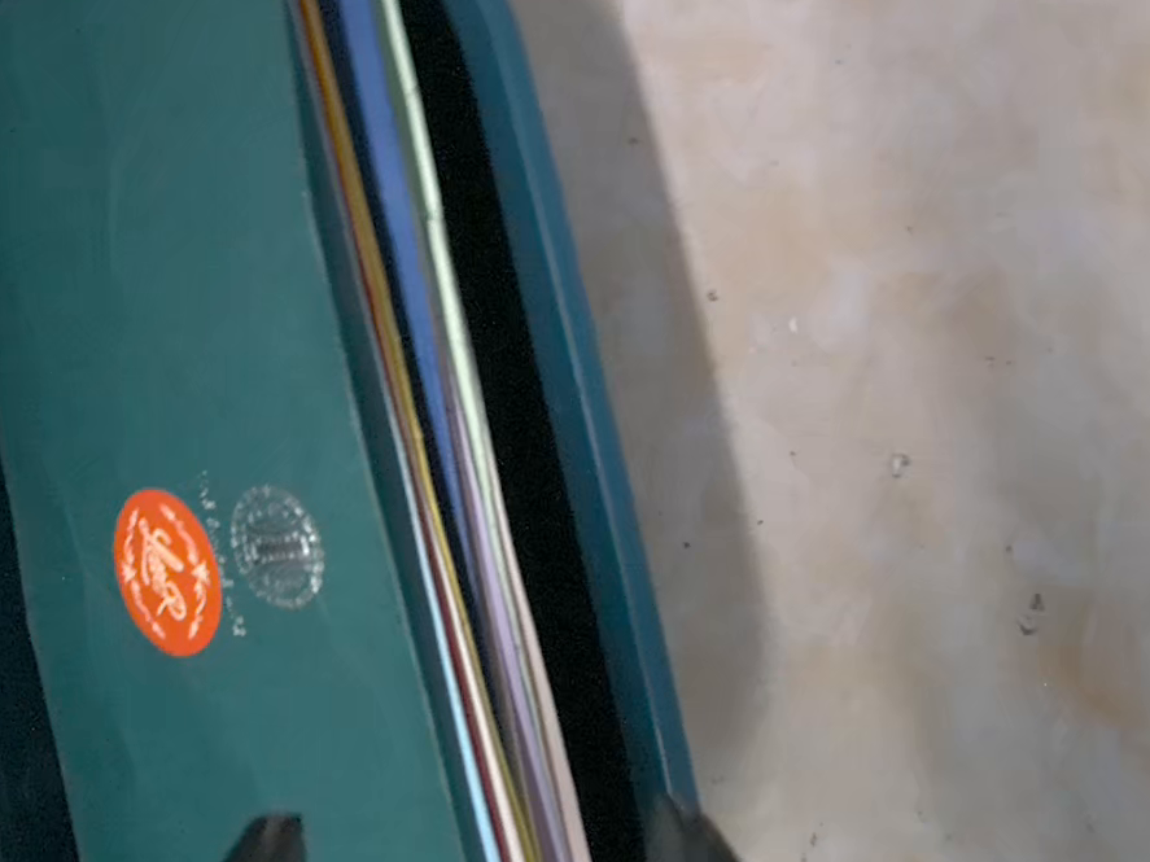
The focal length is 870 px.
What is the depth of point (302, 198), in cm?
13.7
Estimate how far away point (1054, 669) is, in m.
0.24
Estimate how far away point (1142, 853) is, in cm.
24.0
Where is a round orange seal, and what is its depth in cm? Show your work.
Position in the image: (160, 539)
Opposite edges: (152, 491), (185, 656)
Size in pixels = sqrt((185 - 152)**2 + (656 - 491)**2) = 168 px
Real size ~ 2.9 cm
Depth = focal length * real size / size in pixels = 870 * 2.9 / 168 = 15.0 cm
